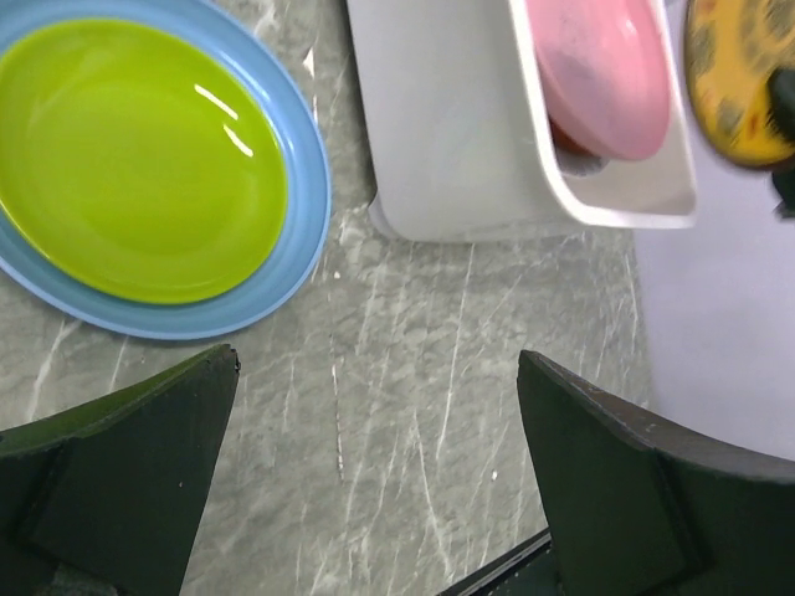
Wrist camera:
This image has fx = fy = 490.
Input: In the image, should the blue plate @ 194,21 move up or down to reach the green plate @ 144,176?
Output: down
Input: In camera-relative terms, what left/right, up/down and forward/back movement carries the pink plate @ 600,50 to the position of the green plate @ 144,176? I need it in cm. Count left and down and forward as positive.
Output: [+29.3, +12.5, -10.8]
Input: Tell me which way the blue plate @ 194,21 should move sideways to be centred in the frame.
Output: right
